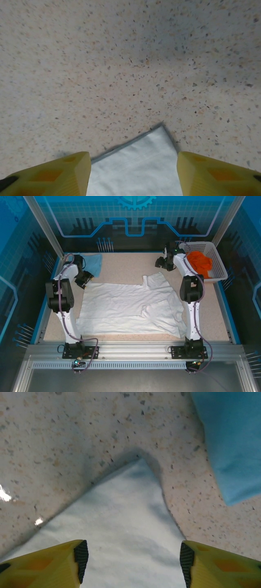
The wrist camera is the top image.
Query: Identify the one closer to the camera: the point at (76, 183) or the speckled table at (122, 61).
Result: The point at (76, 183).
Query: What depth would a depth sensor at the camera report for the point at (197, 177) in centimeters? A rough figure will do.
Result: ~7 centimeters.
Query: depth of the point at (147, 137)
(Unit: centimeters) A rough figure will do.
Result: ~16 centimeters.
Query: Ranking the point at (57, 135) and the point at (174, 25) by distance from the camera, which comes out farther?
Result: The point at (57, 135).
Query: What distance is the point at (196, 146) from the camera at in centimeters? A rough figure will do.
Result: ~14 centimeters.
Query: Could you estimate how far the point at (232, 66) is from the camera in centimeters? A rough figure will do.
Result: ~13 centimeters.
